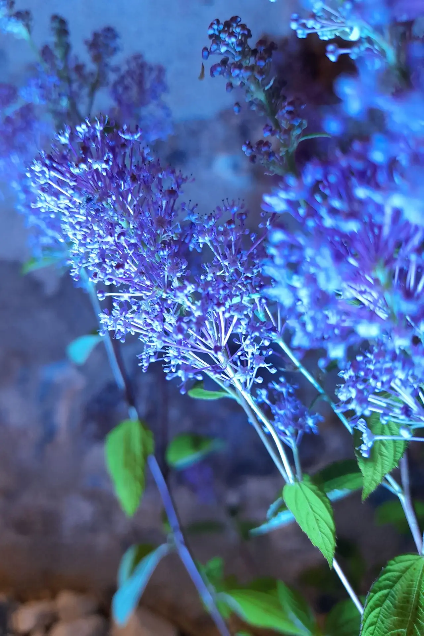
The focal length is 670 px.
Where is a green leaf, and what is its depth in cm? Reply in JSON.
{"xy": [128, 461], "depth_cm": 32.3}
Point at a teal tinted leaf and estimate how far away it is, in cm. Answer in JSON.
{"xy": [287, 514], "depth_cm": 26.0}
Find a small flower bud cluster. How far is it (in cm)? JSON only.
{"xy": [257, 91], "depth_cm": 22.7}
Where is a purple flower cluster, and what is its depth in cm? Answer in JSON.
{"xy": [164, 262], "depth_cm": 21.9}
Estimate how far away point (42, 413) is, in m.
0.40
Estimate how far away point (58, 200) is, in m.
0.22
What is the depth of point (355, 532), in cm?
39.6
